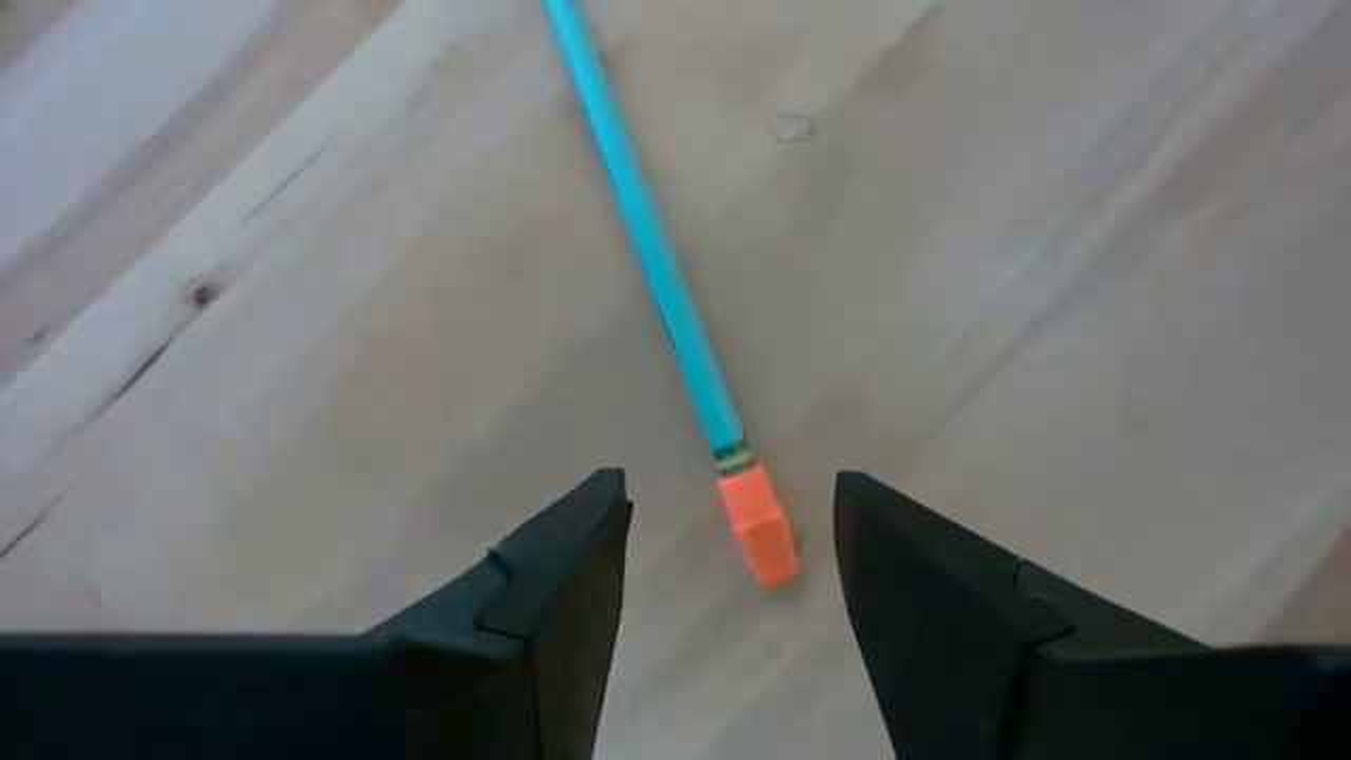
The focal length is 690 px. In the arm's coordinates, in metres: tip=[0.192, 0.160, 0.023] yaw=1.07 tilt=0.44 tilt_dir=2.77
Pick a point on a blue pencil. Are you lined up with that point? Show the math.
Blue pencil: pixel (763, 528)
Spot straight below the gripper: (739, 491)
Offset right in the picture: about 0.004 m
Offset up in the picture: about -0.008 m
Picture right, in the arm's axes = (cos(yaw), sin(yaw)) = (cos(1.07), sin(1.07)) = (0.480, 0.877)
Picture up, in the arm's axes = (-sin(yaw), cos(yaw)) = (-0.877, 0.480)
Move = offset right * picture right + offset up * picture up = 0.004 * (0.480, 0.877) + (-0.008) * (-0.877, 0.480) = (0.009, 0.000) m
New position = tip + move = (0.192, 0.160) + (0.009, 0.000) = (0.201, 0.160) m
Distance to move = sqrt(0.009^2 + 0.000^2) = 0.009 m
Lined up (within 0.02 m)? 0.009 < 0.02, so yes
